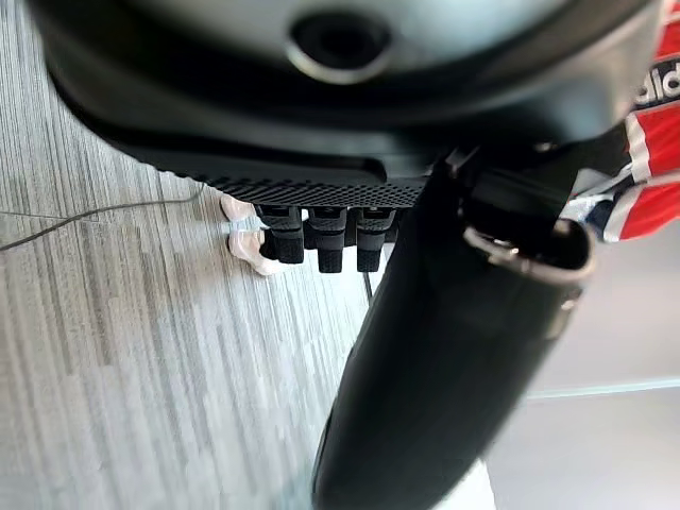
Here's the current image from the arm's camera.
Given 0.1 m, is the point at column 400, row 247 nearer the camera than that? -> yep
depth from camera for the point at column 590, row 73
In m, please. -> around 0.046 m
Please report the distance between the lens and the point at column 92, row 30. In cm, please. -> around 4.1 cm
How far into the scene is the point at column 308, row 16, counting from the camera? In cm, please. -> around 4.2 cm
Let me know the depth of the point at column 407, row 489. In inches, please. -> around 2.7 in
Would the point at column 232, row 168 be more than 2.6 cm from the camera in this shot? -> yep
